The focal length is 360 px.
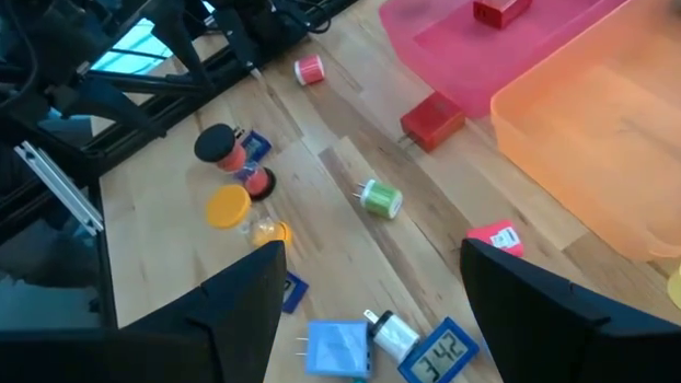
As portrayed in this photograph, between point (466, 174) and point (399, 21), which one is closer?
point (466, 174)

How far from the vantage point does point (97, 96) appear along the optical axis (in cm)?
30.1

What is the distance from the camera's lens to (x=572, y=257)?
303 millimetres

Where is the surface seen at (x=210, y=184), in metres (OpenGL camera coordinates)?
(-0.178, 0.010, -0.487)

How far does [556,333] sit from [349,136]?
39.3 cm

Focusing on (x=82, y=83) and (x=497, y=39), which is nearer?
(x=82, y=83)

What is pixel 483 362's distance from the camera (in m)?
0.289

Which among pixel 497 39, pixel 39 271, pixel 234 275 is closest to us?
pixel 234 275

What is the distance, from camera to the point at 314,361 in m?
0.308

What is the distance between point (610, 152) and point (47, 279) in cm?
133.4

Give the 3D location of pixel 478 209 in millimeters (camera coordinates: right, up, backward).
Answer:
(138, -18, -350)

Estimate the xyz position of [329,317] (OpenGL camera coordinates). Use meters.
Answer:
(-0.011, -0.125, -0.350)

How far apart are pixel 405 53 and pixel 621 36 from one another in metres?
0.226

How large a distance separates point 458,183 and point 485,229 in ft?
0.249

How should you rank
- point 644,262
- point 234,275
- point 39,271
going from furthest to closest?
point 39,271 > point 644,262 > point 234,275

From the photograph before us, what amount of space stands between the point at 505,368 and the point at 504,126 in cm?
27.9

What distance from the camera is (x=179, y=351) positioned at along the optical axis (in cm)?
4.9

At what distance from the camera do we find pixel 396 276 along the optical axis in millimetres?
346

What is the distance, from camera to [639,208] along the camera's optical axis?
0.302 m

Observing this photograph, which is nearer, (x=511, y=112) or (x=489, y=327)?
(x=489, y=327)

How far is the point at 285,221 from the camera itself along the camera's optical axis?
41.9 centimetres

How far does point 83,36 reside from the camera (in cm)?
22.6

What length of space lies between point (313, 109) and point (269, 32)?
0.162 m
